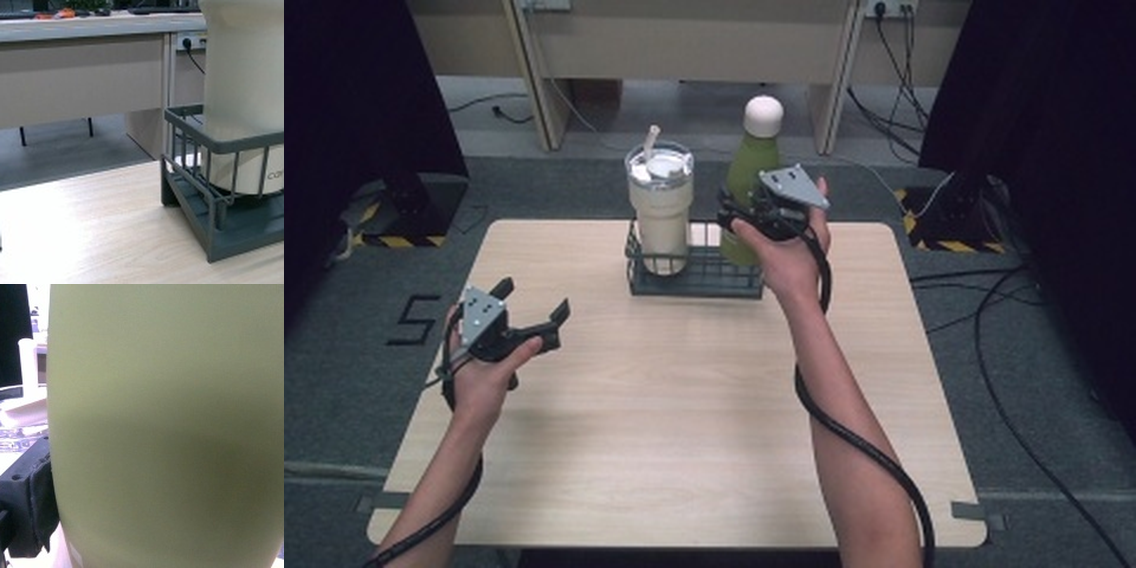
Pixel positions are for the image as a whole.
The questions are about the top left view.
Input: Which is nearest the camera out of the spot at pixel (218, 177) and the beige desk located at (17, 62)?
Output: spot at pixel (218, 177)
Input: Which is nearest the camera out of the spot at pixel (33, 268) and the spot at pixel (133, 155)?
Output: spot at pixel (33, 268)
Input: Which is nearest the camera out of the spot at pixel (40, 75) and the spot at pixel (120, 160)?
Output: spot at pixel (40, 75)
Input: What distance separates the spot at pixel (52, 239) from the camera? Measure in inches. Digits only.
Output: 12.4
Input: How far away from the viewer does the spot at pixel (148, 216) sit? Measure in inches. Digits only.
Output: 13.8
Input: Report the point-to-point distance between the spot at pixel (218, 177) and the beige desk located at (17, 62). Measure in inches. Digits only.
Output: 50.1
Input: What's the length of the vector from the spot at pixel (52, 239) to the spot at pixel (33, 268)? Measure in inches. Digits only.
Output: 1.5
